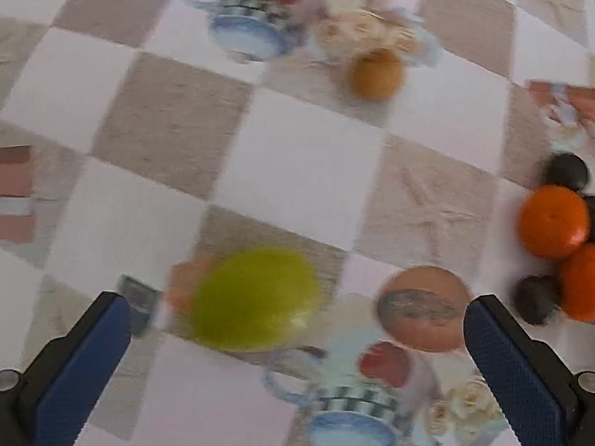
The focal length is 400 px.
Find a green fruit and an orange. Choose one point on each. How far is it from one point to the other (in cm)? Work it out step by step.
Green fruit: pixel (260, 296), depth: about 13.8 cm
Orange: pixel (554, 223), depth: about 16.3 cm
Difference across the image: about 13.8 cm
Depth difference = 16.3 - 13.8 = 2.5 cm
Straight-line distance = sqrt(difference across the image^2 + depth difference^2) = sqrt(13.8^2 + 2.5^2) = 14.0 cm
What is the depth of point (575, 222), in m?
0.159
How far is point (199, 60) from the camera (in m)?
0.196
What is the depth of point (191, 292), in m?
0.169
